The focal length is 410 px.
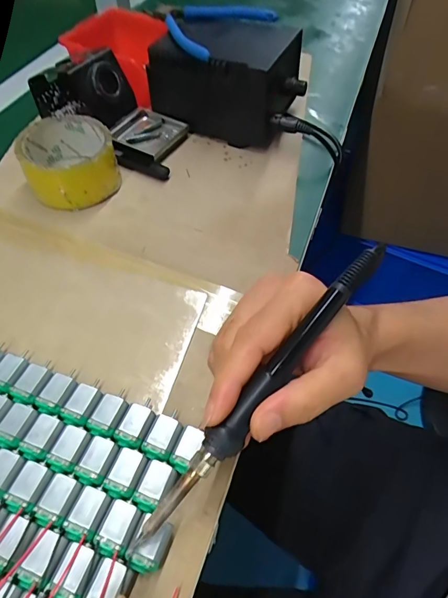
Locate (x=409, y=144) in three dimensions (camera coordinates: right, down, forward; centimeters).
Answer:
(38.7, -32.2, 84.9)

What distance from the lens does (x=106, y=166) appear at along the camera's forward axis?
0.38 m

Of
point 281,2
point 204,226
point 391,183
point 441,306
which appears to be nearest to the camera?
point 441,306

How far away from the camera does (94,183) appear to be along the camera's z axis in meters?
0.37

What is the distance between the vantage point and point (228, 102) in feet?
1.36

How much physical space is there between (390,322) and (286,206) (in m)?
0.16

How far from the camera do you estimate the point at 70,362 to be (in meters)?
0.29

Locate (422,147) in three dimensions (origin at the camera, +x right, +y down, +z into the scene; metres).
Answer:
(0.414, -0.316, 0.850)

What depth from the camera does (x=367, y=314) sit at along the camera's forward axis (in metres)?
0.29

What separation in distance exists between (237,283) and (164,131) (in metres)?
0.21

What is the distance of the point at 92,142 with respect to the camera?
0.41 m

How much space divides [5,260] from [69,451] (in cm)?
18.4

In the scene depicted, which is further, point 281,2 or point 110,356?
point 281,2

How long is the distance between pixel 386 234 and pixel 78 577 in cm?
116.5

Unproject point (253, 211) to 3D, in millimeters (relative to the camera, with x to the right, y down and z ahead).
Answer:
(28, -84, 391)

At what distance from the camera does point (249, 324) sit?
9.02 inches

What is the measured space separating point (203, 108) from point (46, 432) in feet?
1.14

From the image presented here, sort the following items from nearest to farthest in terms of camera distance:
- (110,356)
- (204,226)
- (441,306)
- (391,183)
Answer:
(110,356)
(441,306)
(204,226)
(391,183)

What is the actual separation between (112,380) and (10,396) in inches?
2.56

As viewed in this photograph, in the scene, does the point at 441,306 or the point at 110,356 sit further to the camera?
the point at 441,306

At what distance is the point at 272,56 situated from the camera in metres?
0.49

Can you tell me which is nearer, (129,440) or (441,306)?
(129,440)

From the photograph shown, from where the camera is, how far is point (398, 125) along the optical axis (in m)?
0.80
